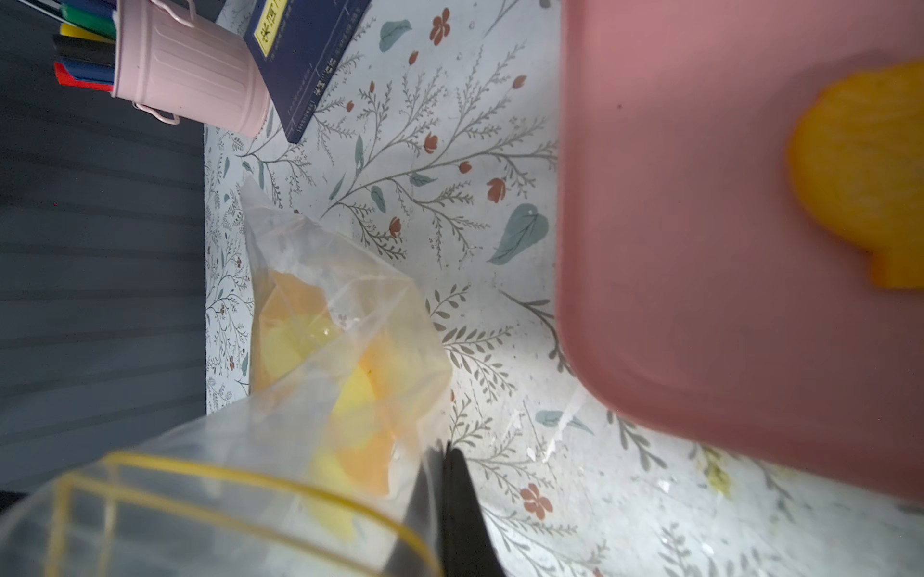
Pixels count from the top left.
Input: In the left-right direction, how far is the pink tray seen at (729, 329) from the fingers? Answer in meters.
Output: It's 0.086m to the right.
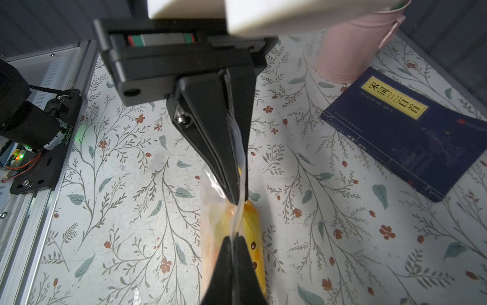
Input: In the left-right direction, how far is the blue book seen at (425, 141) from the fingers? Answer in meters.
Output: It's 0.266m to the right.
